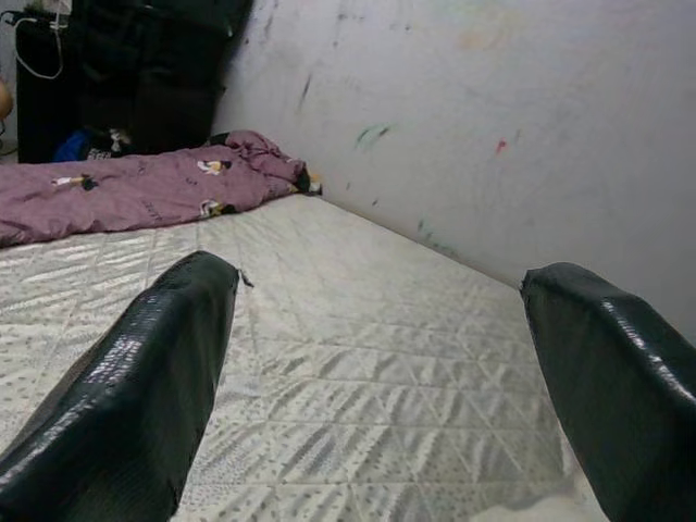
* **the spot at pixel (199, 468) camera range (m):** 0.523
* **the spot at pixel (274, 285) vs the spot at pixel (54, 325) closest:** spot at pixel (54, 325)
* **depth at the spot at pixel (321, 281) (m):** 1.049
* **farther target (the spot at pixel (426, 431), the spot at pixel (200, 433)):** spot at pixel (426, 431)
